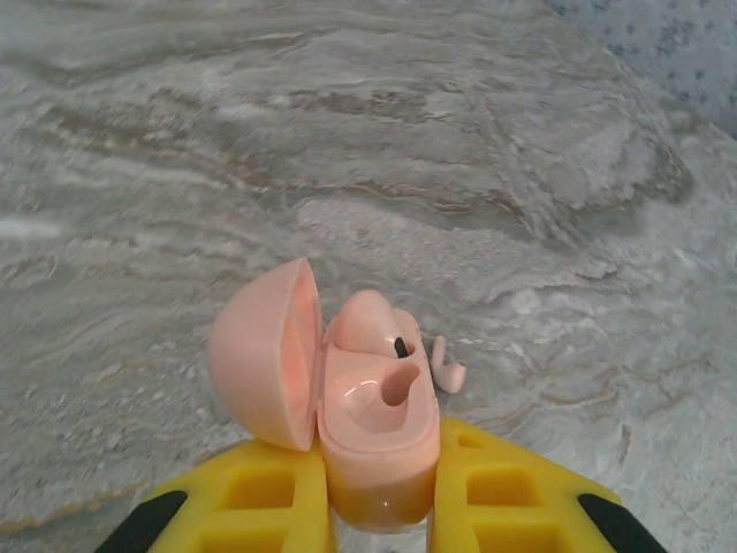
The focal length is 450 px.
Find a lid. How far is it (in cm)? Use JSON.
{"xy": [267, 331], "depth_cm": 7.1}
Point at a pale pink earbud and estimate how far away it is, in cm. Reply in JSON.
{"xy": [366, 328], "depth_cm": 8.8}
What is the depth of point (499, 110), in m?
0.41
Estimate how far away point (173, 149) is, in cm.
27.6
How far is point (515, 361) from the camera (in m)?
0.25
